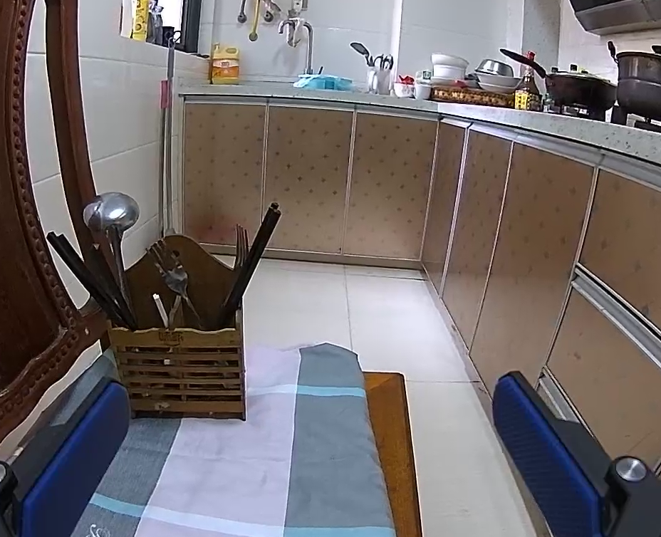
Input: How far back is the spot at pixel (343, 69) relative to the spot at pixel (55, 273), as seen by the camera?
Output: 1735 mm
Input: Is the spot at pixel (637, 402) at a shallower depth than the spot at pixel (600, 405)? Reply YES or NO.
Output: YES
Input: farther from camera: the spot at pixel (325, 452) than the spot at pixel (379, 78)? Reply YES or NO.
Output: NO
Input: Where along the depth axis is the spot at pixel (300, 207), counting from the camera?
Output: 1973 mm
